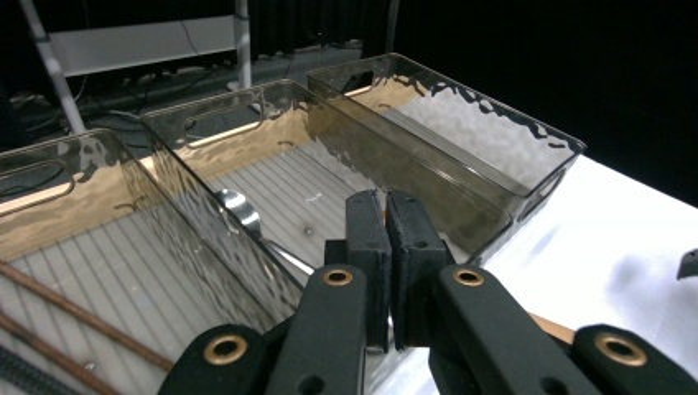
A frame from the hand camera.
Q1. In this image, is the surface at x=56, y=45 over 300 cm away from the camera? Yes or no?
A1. no

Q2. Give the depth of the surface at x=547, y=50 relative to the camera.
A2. Depth: 74 cm.

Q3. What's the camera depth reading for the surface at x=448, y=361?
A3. Close to 7 cm.

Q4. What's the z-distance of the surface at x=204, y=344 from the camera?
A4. The surface at x=204, y=344 sits about 6 cm away.

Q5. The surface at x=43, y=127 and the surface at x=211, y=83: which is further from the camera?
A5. My answer is the surface at x=211, y=83.

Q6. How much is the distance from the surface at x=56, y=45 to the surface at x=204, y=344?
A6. That's roughly 163 cm.

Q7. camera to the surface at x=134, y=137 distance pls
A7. Roughly 145 cm.

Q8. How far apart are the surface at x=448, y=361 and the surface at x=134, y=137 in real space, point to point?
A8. Best guess: 167 cm.

